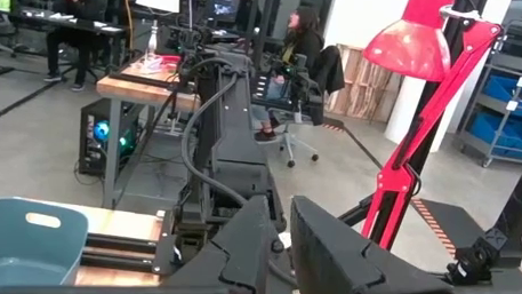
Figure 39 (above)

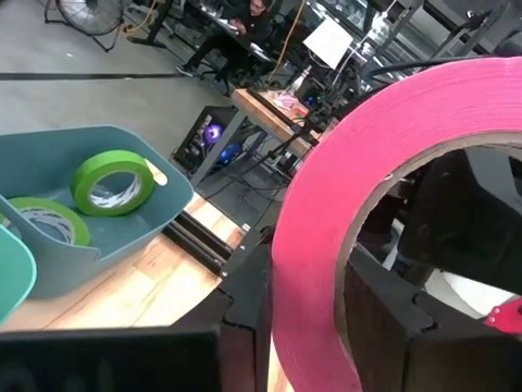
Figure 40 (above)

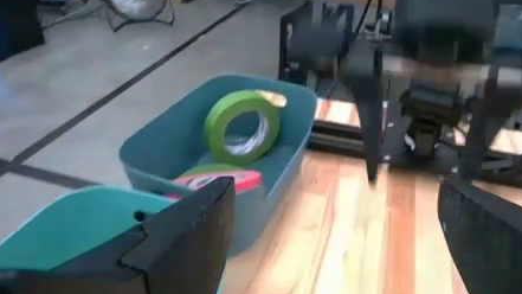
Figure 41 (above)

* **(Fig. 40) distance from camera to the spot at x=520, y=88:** 0.08 m.
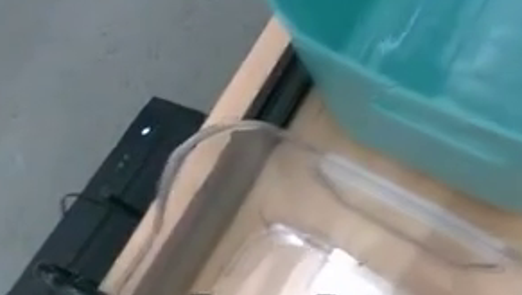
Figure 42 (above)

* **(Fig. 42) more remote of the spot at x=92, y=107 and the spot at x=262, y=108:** The spot at x=92, y=107.
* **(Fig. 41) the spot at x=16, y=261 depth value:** 0.37 m.
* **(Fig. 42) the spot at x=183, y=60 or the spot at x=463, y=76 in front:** The spot at x=463, y=76.
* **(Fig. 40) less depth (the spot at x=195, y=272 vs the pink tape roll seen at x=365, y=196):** The pink tape roll seen at x=365, y=196.
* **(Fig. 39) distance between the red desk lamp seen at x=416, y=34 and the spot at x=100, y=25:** 3.52 m.
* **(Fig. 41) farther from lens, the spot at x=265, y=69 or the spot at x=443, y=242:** The spot at x=265, y=69.
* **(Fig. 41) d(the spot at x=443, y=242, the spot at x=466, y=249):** 0.46 m.
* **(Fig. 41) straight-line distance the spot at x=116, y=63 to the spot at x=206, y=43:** 0.74 m.
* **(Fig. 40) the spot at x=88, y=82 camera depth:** 2.69 m.
